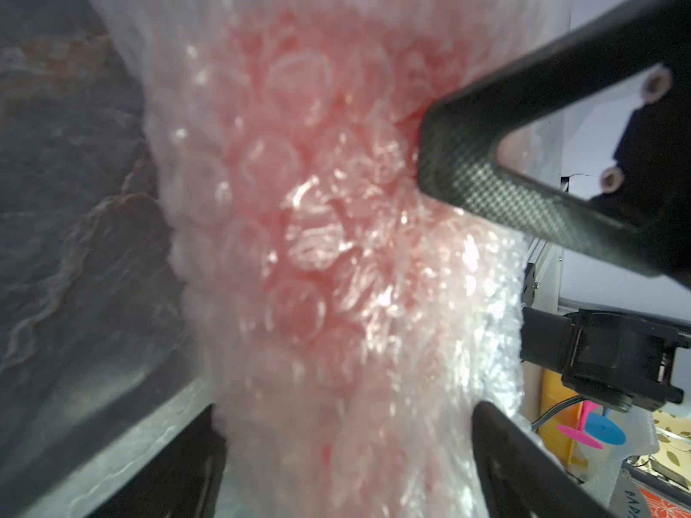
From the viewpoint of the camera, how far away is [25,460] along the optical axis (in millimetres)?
78

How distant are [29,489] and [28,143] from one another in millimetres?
87

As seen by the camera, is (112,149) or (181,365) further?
(181,365)

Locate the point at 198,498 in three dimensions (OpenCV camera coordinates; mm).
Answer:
(-41, 62, 80)

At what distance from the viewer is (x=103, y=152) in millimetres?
78

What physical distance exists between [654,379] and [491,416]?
295 mm

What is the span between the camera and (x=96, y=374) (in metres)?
0.085

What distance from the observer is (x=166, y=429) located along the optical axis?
102mm

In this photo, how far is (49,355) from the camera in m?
0.077

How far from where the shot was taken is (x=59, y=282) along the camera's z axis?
7.6cm

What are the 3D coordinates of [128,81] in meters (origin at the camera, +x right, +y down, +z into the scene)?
(-0.060, -0.046, 0.079)

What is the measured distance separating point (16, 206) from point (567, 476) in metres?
0.140

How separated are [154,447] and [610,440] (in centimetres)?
79.1

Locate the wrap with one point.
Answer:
(307,201)

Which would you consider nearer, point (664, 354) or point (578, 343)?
point (664, 354)

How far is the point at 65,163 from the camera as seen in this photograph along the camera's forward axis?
7.3cm

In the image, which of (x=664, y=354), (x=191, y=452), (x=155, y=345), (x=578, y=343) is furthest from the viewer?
(x=578, y=343)

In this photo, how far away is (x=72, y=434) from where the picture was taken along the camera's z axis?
84 mm
